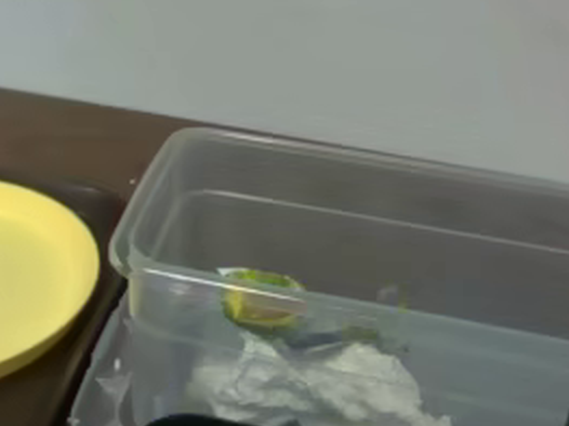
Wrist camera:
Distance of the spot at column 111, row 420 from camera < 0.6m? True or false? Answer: true
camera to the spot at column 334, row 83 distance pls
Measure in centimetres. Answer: 58.9cm
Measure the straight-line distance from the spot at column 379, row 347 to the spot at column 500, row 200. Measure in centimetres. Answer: 12.2cm
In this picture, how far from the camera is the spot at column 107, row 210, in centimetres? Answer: 44.7cm
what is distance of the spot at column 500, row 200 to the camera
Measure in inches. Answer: 14.1in
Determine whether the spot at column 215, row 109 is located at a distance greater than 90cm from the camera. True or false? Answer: false
